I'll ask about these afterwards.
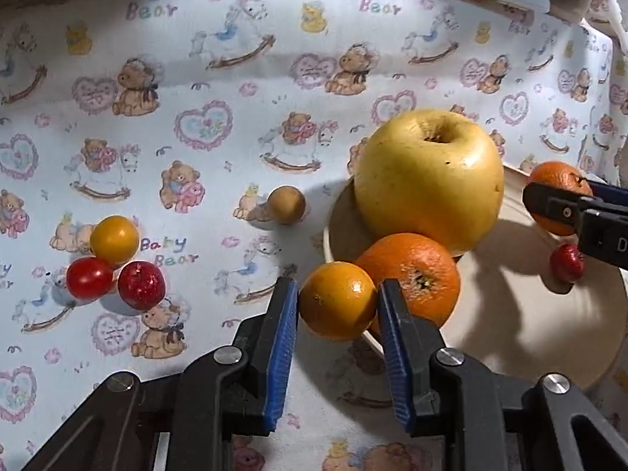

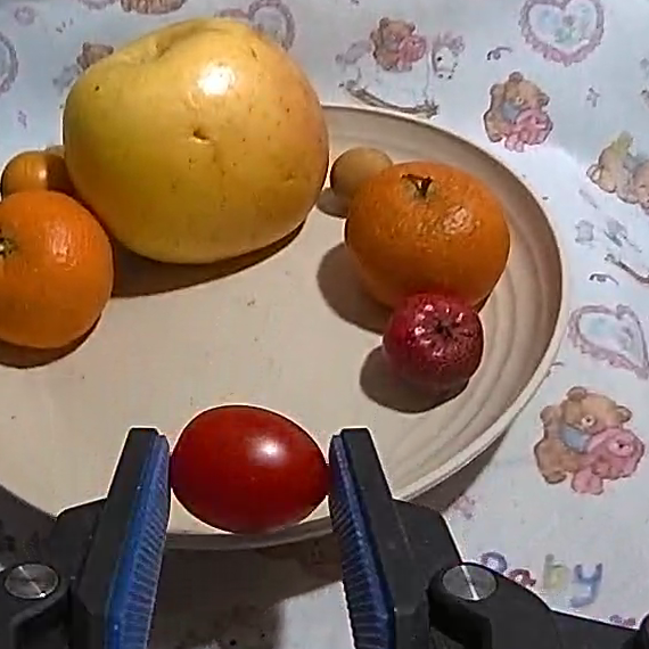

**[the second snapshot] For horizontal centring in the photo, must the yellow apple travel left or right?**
right

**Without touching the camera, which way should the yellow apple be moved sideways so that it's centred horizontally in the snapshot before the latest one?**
left

